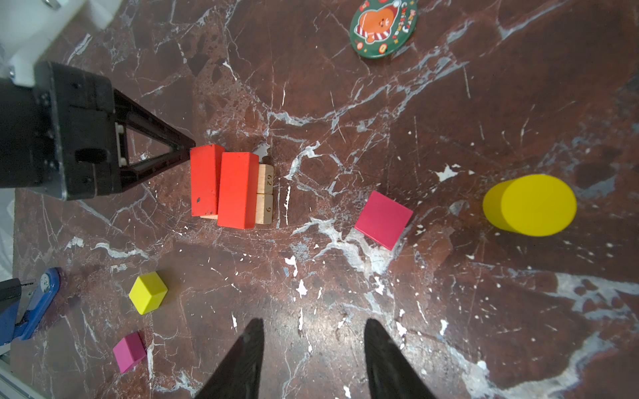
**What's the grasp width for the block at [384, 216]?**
about 30 millimeters

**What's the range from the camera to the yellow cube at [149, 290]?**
about 248 millimeters

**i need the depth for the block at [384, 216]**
about 159 millimeters

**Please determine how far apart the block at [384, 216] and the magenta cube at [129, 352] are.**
about 323 millimeters

